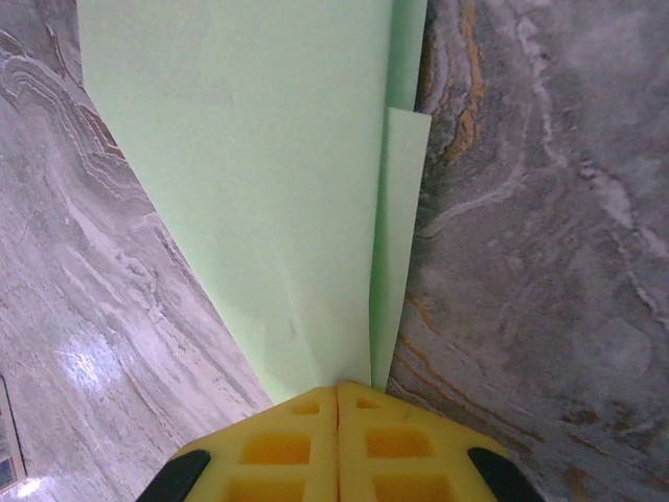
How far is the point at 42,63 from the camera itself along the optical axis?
12.2 cm

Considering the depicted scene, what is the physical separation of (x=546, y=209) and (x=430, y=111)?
25mm

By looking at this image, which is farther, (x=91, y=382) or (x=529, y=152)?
(x=91, y=382)

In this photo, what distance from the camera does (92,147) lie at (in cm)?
11.9

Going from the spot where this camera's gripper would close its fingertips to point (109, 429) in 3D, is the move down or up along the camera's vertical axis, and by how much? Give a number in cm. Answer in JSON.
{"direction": "down", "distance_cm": 3.2}

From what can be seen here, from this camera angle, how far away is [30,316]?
0.541ft

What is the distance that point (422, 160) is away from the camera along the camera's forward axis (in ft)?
0.23

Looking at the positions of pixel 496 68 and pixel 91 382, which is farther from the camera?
pixel 91 382

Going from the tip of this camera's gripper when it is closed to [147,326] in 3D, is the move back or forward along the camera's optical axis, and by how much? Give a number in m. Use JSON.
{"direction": "forward", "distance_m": 0.033}

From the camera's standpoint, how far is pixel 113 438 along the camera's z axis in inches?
6.07

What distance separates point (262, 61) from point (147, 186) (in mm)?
50

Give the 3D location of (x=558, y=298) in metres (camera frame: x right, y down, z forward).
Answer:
(0.037, 0.008, 0.067)

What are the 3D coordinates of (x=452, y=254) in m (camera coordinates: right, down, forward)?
(0.021, 0.001, 0.074)

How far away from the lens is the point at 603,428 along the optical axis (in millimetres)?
68

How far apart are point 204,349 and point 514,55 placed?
102 millimetres

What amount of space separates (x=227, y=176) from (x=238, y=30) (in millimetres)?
31

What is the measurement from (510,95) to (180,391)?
4.69 inches

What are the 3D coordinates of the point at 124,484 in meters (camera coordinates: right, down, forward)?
(-0.083, 0.091, 0.158)

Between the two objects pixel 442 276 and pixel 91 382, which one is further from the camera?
pixel 91 382

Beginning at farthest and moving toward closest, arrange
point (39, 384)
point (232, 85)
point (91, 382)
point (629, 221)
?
point (39, 384) → point (91, 382) → point (232, 85) → point (629, 221)

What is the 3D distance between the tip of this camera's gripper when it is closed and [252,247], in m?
0.04

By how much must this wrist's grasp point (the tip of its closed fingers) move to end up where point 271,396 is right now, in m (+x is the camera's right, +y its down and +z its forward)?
(-0.018, 0.002, 0.013)

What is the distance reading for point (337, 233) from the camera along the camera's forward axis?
83mm

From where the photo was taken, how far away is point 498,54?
0.06m

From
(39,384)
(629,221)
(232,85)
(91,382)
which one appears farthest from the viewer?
(39,384)

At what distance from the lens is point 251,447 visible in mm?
69

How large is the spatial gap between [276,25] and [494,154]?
49 mm
